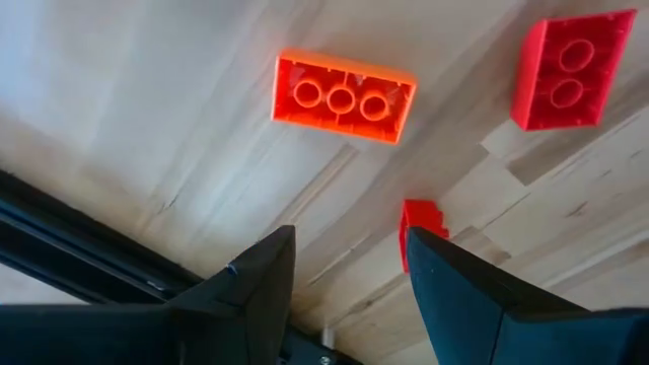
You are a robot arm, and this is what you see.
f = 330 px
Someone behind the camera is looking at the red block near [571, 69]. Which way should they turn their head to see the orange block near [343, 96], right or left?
left
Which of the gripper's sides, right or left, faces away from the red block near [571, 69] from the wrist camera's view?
left
